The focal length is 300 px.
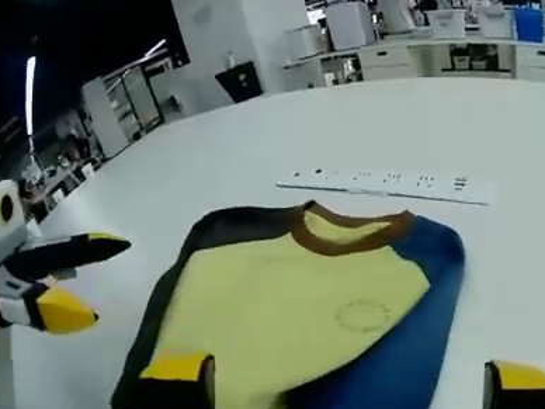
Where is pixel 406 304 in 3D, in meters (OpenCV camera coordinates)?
(0.090, 0.069, 0.180)

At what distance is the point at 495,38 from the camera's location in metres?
1.332

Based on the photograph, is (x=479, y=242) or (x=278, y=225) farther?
(x=278, y=225)

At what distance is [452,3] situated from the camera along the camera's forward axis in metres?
3.969

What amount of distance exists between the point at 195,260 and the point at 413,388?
0.249m

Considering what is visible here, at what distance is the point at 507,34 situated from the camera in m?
1.278

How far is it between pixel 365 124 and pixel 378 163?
18.0 cm

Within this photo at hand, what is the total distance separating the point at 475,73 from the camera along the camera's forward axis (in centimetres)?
299.9

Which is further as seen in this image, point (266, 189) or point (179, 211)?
point (179, 211)

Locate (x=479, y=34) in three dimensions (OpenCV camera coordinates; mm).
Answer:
(1359, -1271, 1462)

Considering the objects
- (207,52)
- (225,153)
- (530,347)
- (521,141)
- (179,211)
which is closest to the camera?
(530,347)

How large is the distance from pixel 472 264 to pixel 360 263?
0.099 meters

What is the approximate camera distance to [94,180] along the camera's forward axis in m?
1.315

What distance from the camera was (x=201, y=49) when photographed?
2.787m

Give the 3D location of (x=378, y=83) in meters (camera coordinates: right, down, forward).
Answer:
(0.309, -0.382, 0.821)

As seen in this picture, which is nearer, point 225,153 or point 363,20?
point 225,153

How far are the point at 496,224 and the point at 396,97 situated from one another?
19.96 inches

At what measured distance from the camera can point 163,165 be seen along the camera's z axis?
86.9 centimetres

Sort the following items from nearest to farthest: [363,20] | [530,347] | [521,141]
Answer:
[530,347] → [521,141] → [363,20]

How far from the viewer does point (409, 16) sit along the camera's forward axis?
3091 mm

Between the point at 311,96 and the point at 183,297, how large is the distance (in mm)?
812

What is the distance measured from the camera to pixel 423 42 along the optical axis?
5.349 ft

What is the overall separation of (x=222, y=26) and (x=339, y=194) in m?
2.786
